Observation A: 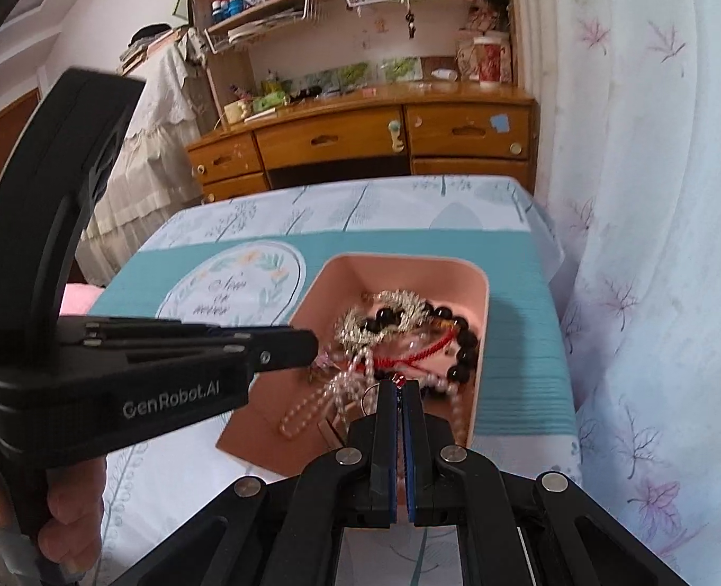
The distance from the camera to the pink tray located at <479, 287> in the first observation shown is 22.5 cm.
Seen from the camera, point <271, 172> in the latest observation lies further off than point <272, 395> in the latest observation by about 85.9 cm.
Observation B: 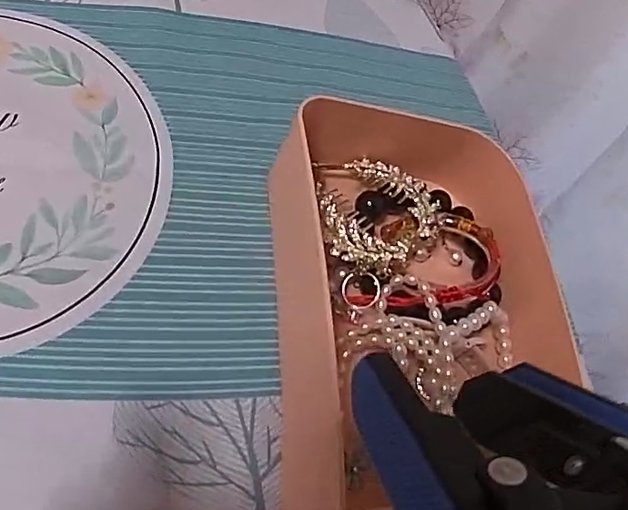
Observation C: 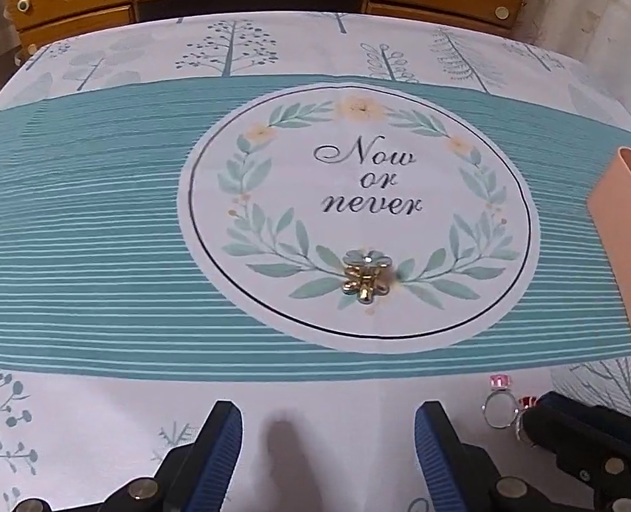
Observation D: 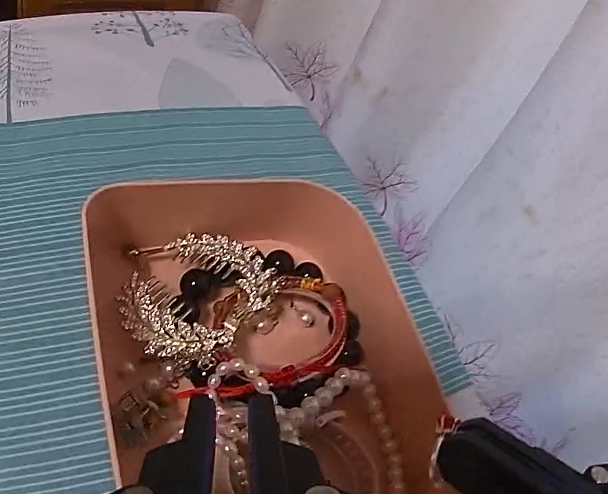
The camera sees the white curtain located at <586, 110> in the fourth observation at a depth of 26.3 cm.
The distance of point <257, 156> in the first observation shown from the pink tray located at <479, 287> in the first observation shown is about 103.4 cm.
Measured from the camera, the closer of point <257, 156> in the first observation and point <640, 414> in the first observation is point <640, 414> in the first observation.
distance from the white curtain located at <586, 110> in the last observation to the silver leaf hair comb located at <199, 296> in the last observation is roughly 27.5 cm
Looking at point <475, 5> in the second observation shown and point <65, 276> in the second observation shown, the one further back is point <475, 5> in the second observation shown.
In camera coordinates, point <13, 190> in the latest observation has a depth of 21.9 cm.
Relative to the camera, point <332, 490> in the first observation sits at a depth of 6.4 cm.
